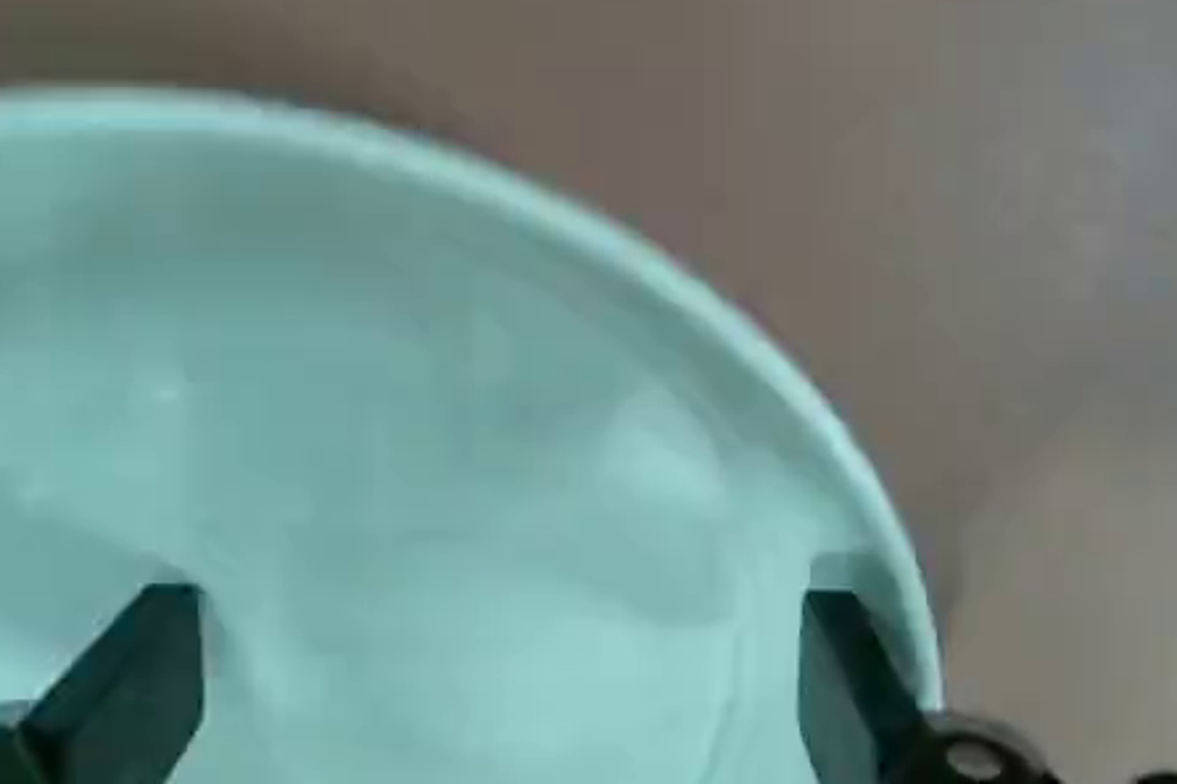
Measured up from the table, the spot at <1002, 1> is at 0 millimeters.
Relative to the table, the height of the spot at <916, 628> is 19 millimeters.
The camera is 126 millimeters above the table.
